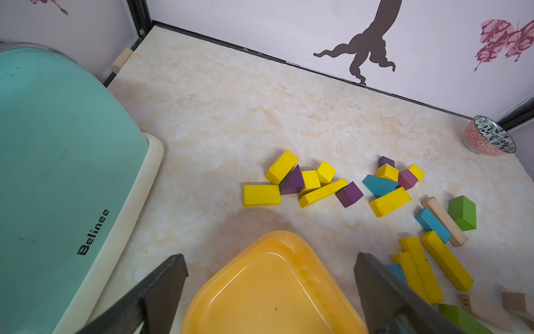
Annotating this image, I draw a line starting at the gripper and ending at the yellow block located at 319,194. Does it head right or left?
right
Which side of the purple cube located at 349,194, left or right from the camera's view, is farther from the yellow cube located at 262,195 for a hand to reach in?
right
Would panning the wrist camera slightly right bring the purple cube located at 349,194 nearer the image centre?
yes
